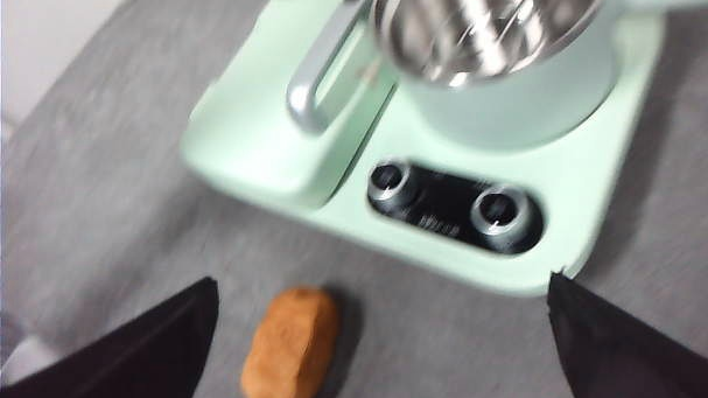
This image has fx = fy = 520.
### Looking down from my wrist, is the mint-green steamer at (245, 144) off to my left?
Yes.

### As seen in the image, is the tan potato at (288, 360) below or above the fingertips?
Below.

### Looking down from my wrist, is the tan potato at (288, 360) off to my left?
Yes.

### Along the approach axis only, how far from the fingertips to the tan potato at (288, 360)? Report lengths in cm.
19.1 centimeters.

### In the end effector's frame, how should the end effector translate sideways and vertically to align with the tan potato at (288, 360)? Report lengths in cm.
Left 6.6 centimeters, down 18.8 centimeters.

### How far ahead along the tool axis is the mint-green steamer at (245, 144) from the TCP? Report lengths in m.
0.306 meters.

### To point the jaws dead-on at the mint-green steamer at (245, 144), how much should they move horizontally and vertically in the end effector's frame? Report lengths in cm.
Left 11.3 centimeters, down 6.7 centimeters.

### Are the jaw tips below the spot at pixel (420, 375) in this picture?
No.

